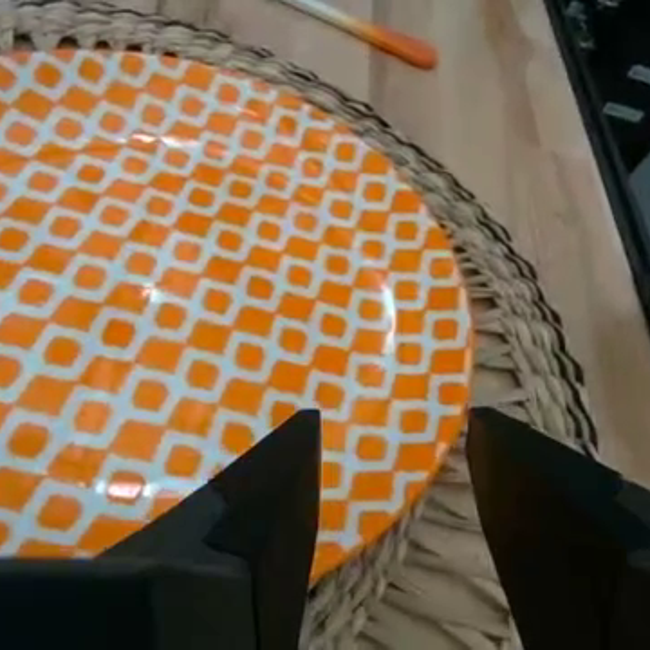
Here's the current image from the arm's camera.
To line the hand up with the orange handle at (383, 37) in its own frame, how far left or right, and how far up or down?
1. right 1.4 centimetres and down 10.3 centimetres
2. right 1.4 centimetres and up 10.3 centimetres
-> 2. right 1.4 centimetres and up 10.3 centimetres
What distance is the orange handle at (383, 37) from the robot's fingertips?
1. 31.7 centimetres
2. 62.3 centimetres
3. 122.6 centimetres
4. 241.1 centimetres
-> 1. 31.7 centimetres
